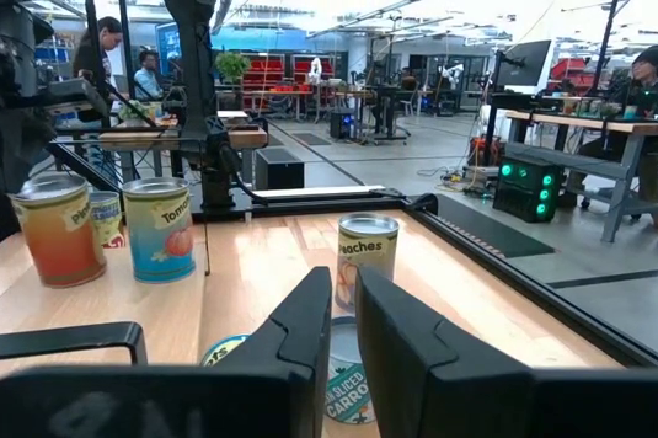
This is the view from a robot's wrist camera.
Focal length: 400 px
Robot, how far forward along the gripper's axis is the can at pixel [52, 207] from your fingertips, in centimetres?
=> 26.3
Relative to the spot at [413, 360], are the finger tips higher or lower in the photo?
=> higher
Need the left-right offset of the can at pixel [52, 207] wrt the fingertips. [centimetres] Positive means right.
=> -25.8
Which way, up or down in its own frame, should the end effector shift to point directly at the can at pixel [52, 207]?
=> down
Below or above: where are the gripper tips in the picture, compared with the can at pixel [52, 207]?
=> below
